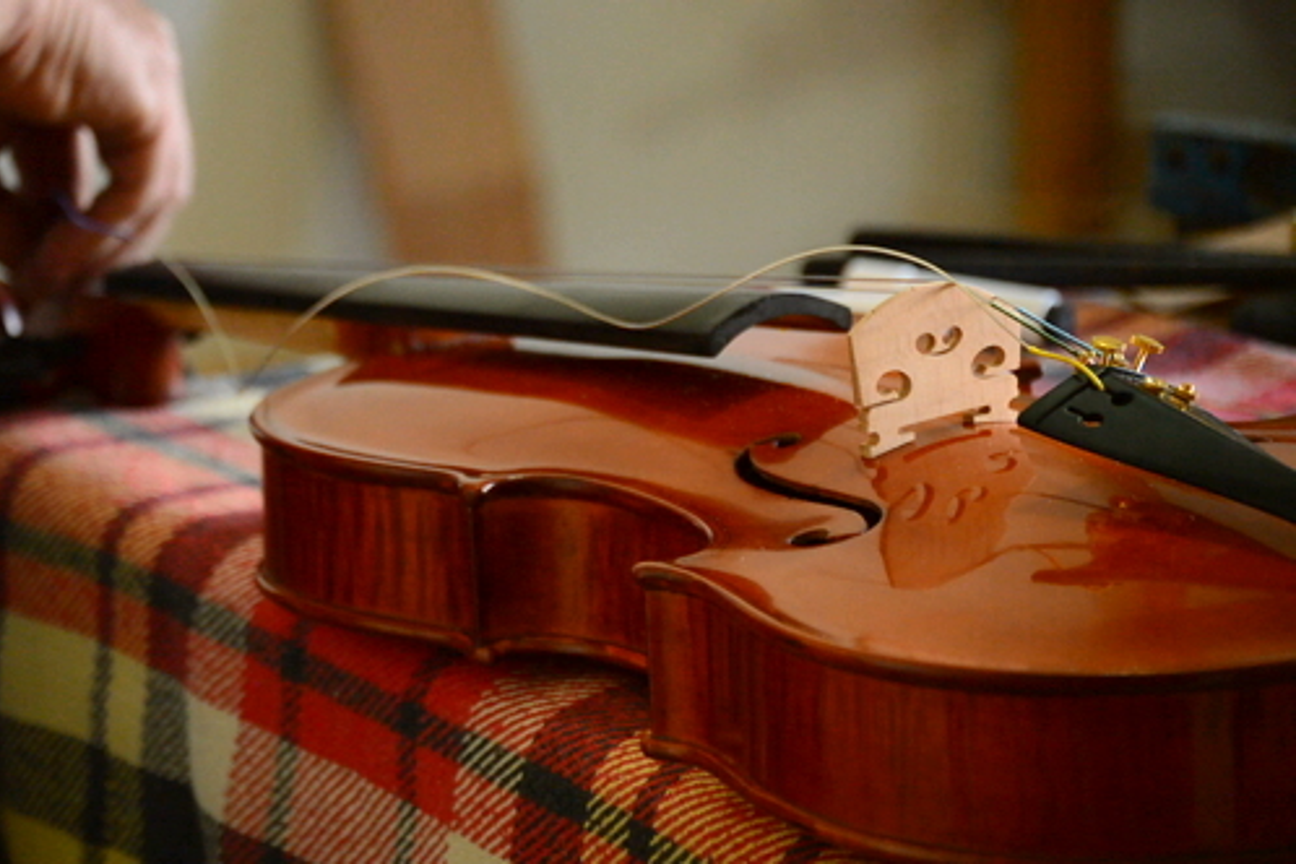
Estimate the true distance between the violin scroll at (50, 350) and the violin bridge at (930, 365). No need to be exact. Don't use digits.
thirty-seven centimetres
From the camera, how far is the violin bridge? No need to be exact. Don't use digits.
fifty-four centimetres
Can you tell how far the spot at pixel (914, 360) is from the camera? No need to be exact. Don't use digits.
fifty-four centimetres
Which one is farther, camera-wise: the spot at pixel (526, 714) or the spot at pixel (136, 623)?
the spot at pixel (136, 623)
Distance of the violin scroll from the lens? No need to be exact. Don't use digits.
seventy-nine centimetres
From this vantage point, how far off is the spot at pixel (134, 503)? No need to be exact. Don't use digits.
sixty-nine centimetres
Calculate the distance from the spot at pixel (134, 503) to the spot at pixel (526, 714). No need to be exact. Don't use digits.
twenty centimetres
